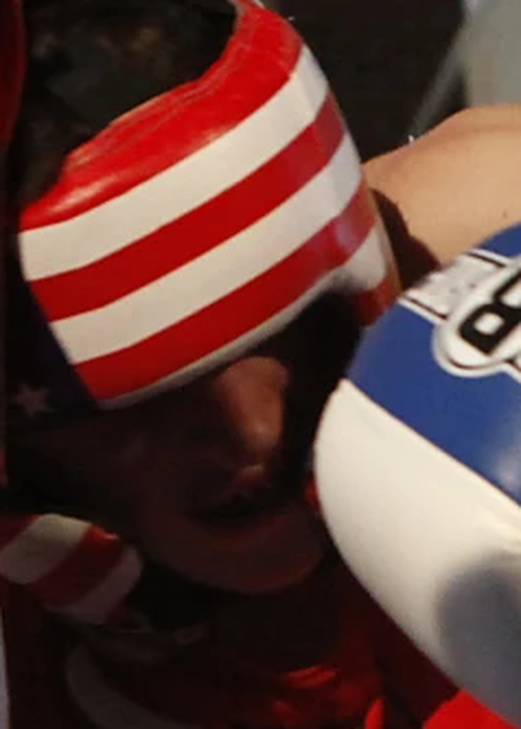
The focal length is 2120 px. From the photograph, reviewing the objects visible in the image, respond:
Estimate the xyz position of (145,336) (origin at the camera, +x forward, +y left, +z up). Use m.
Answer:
(0.93, 0.05, 0.01)

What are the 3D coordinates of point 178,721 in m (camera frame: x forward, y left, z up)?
(1.11, 0.04, -0.19)

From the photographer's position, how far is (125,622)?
3.54ft

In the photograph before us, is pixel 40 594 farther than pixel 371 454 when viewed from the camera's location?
Yes

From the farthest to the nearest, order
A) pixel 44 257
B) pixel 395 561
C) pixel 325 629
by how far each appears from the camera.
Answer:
pixel 325 629, pixel 44 257, pixel 395 561

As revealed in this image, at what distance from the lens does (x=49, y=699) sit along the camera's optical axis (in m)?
1.12

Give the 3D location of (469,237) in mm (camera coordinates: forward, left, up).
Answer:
(1067, -105, 64)

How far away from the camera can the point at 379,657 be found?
3.66 feet

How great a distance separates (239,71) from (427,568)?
317 millimetres

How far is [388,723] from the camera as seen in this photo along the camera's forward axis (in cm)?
109

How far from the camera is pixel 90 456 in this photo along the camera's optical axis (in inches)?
39.4

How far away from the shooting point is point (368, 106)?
397 cm

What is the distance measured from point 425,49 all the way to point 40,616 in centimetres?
302

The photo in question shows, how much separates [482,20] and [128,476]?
2.64 metres

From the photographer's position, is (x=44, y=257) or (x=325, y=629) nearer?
(x=44, y=257)

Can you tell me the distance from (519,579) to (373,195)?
402mm

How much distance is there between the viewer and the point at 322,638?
43.4 inches

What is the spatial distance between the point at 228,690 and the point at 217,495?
16 centimetres

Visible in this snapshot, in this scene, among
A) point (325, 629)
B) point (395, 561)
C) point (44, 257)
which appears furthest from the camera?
point (325, 629)

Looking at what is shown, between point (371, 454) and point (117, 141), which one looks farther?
point (117, 141)

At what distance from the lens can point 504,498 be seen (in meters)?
0.72

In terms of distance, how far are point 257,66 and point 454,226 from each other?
156 mm

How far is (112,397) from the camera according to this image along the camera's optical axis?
94 centimetres
